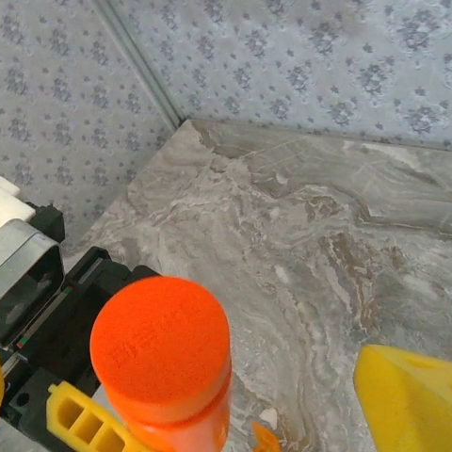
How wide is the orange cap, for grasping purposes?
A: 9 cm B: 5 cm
B
